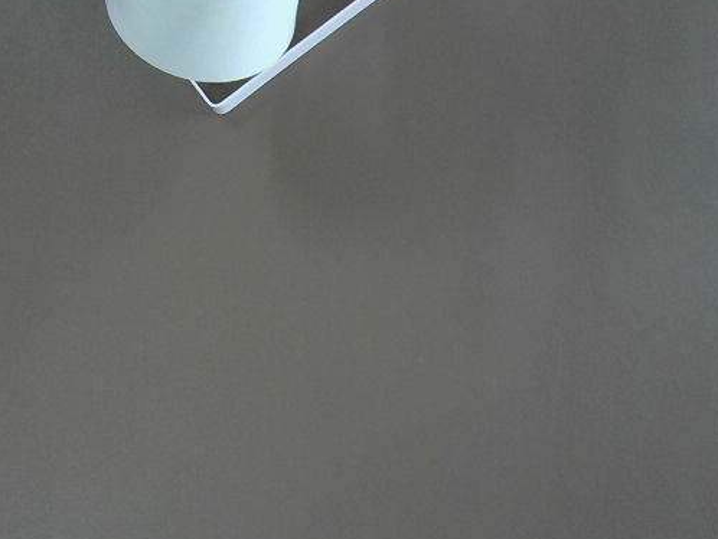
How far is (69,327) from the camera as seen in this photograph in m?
0.302

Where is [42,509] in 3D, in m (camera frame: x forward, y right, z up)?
(0.297, -0.142, -0.108)

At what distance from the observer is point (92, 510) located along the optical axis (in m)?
0.298

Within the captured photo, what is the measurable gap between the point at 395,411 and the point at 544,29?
0.624 feet

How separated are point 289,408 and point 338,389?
2.4 centimetres

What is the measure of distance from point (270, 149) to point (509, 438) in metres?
0.171

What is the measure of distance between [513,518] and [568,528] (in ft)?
0.082

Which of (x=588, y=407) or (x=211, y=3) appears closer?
(x=211, y=3)

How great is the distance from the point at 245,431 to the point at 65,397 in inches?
3.29

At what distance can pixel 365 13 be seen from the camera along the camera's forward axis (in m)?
0.312

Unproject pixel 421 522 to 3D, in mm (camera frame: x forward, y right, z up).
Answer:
(303, 28, -113)

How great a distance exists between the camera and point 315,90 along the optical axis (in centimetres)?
31.0

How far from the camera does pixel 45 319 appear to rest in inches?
11.87

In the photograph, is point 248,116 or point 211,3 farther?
point 248,116

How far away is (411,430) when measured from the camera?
12.00 inches

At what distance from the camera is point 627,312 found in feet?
1.025

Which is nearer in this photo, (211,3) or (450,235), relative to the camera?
(211,3)

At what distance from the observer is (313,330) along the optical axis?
30.5 centimetres

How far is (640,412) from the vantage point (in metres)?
0.310

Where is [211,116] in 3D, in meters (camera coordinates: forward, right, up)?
(0.307, -0.068, 0.071)

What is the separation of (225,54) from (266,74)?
8.1 cm
